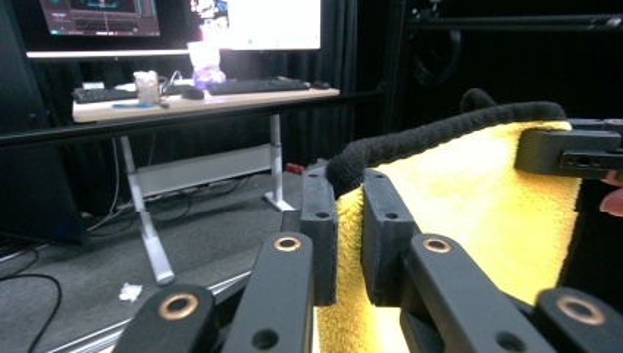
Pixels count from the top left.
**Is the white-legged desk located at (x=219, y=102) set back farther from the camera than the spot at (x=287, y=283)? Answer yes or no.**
yes

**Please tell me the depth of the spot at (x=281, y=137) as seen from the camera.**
~2.15 metres

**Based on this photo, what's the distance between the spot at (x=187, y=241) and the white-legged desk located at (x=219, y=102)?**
~0.78 metres

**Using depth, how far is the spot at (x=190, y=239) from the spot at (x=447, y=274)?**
~1.67 metres

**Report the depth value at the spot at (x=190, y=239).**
~1.58 metres

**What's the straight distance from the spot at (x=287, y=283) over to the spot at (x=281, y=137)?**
~2.12 metres

